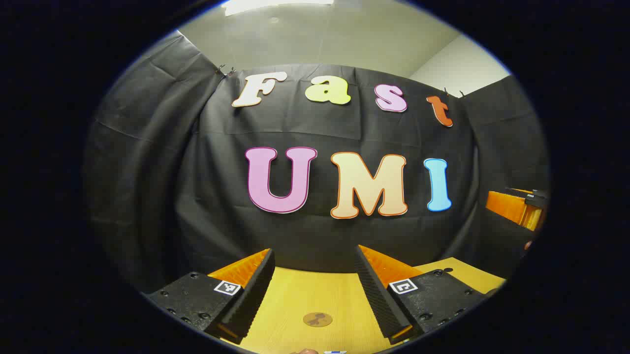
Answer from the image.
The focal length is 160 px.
Input: Give the depth of the spot at [340, 137] relative to the camera. Measure in mm. Number only.
Output: 658
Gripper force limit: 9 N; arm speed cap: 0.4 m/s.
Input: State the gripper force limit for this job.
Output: 9 N
Input: Camera-wise, the point at [315, 295] or the spot at [240, 230], which is closer?
Output: point at [315, 295]
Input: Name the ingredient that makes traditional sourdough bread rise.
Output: A sourdough starter (wild yeast)
Input: What's the distance to the spot at [302, 222] from the camera position? Measure in mm. Number only.
Output: 615
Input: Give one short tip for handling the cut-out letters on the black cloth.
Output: Grip each letter gently by its edges so it doesn't bend or tear.
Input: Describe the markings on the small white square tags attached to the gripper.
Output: Black and white fiducial-style patterns
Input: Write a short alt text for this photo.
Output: Colourful letters on black cloth above a gripper
